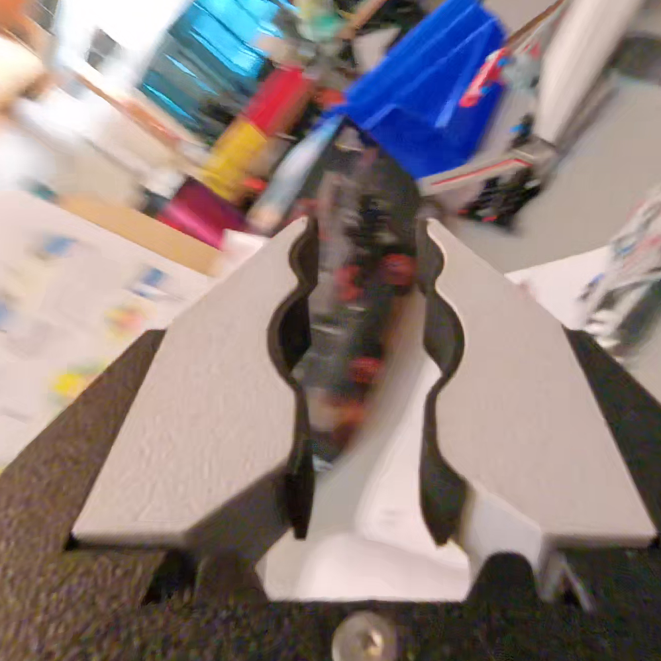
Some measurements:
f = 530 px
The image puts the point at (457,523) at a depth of 75 millimeters.
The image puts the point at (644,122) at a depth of 340 millimeters.
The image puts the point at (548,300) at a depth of 322 millimeters.
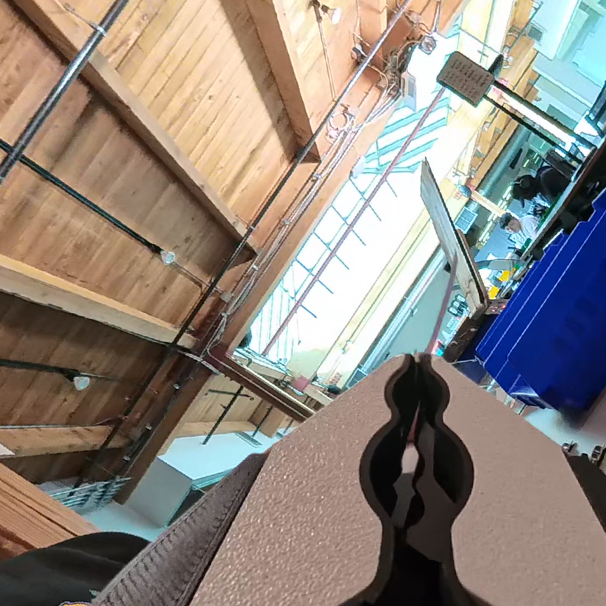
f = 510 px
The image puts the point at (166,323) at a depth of 5223 millimeters.
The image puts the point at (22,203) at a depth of 3632 millimeters.
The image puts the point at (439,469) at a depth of 100 millimeters.
